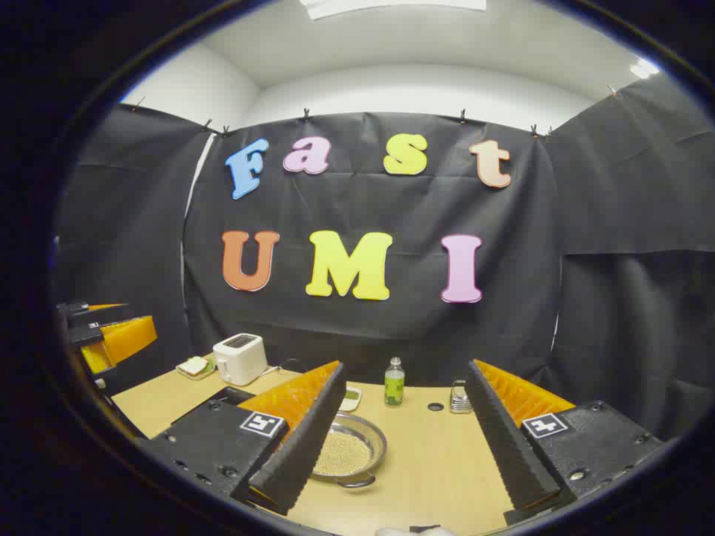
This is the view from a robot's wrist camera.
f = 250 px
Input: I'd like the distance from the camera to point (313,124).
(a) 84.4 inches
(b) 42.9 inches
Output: b
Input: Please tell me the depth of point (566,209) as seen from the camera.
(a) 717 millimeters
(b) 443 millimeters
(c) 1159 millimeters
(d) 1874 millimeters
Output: a
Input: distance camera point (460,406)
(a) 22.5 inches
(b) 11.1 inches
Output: a
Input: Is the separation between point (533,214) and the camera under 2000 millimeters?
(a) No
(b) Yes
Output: b
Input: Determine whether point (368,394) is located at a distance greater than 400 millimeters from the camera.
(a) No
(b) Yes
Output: b
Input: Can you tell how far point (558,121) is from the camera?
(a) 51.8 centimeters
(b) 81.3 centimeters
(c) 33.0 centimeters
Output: b
